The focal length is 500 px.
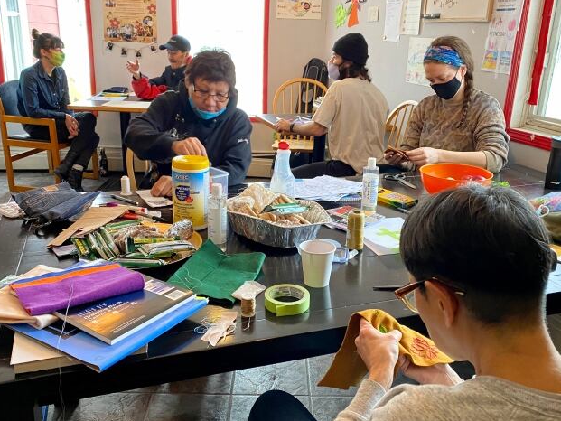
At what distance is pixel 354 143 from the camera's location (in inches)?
109

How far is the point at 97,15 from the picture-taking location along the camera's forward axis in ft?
14.8

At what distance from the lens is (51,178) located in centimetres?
460

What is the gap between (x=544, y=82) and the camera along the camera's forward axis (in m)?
2.40

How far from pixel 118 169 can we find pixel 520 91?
370 cm

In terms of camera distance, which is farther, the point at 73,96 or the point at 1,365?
the point at 73,96

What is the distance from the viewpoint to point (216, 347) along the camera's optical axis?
3.01 feet

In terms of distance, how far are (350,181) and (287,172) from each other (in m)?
0.36

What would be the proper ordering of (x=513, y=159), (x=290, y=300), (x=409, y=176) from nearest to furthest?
1. (x=290, y=300)
2. (x=409, y=176)
3. (x=513, y=159)

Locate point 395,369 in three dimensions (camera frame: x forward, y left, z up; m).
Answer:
(0.95, -0.22, -0.30)

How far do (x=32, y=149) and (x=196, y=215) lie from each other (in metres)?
3.74

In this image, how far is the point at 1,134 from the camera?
14.0 ft

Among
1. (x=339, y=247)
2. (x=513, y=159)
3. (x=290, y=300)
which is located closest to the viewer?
(x=290, y=300)

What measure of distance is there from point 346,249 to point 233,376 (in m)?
0.99

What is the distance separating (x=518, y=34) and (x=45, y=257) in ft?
7.38

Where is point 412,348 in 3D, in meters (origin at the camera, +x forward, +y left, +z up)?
(0.98, -0.26, -0.27)

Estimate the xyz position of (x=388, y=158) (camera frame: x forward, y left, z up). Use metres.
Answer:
(2.18, -0.48, 0.23)

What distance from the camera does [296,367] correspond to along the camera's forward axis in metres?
2.10

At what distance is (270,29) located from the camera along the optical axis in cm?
476

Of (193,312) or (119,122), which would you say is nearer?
(193,312)

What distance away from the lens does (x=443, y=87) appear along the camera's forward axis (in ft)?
7.18

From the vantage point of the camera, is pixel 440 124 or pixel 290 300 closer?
pixel 290 300

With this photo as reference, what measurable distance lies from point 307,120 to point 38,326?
8.94ft
